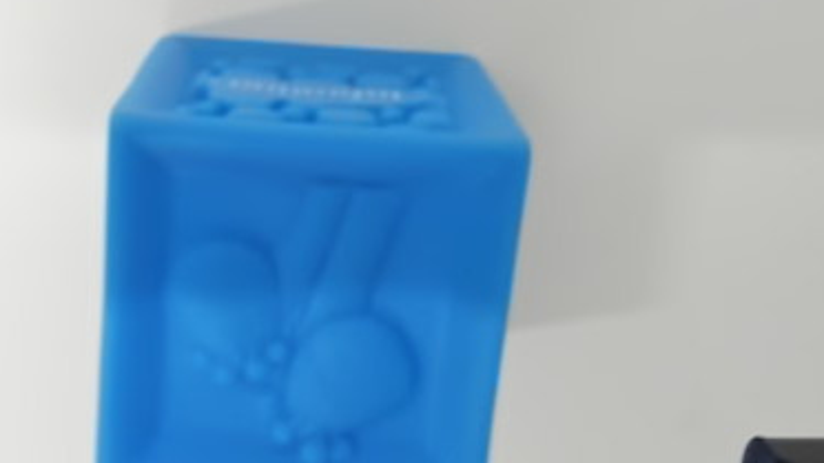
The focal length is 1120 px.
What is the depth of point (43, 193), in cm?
19.7
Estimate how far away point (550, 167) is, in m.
0.196
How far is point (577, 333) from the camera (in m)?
0.205
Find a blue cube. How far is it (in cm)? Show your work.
Location: (315, 200)
Edges: (106, 260), (511, 287)
Size in the image = sqrt((511 - 106)^2 + (287 - 260)^2) = 406 px
Physical size: about 5.4 cm
Distance = focal length * physical size / size in the image = 1120 * 5.4 / 406 = 14.9 cm
